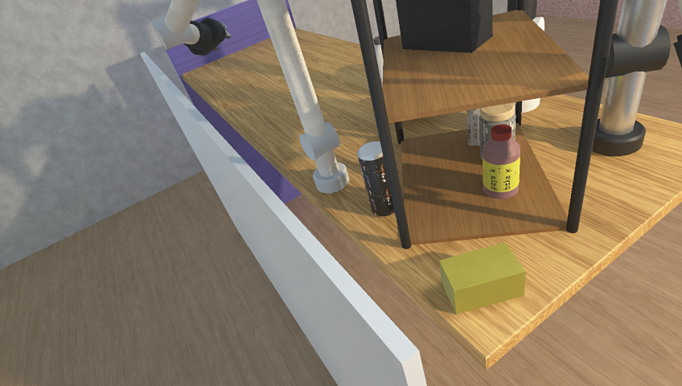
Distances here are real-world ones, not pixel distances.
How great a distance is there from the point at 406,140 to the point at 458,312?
455 millimetres

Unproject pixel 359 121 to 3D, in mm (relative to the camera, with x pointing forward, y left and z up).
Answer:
(1026, -48, 189)

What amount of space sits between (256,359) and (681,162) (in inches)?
59.60

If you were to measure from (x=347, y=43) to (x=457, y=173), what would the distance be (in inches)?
39.40

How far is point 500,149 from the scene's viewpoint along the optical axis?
0.616 m

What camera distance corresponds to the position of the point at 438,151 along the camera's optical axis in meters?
0.819

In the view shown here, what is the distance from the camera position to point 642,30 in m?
0.571

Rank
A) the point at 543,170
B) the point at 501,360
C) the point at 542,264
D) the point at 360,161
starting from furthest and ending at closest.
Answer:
the point at 501,360
the point at 543,170
the point at 360,161
the point at 542,264

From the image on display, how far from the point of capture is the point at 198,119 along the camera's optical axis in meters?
0.925

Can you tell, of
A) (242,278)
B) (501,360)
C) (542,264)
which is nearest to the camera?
(542,264)

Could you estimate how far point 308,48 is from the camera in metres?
1.634

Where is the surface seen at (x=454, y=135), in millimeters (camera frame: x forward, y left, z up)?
(852, -248, 125)

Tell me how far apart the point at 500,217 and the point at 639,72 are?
310 mm

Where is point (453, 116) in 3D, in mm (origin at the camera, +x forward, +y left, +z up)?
(931, -268, 183)

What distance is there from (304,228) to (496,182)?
1.112 feet

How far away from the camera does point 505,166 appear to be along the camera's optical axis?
62.5 cm

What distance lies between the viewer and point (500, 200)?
2.180ft

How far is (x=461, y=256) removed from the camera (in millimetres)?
536

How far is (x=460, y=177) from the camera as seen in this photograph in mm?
738

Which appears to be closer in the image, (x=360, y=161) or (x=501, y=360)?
(x=360, y=161)

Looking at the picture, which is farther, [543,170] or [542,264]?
[543,170]

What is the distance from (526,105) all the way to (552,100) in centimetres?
8.1

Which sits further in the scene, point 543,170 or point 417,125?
point 417,125
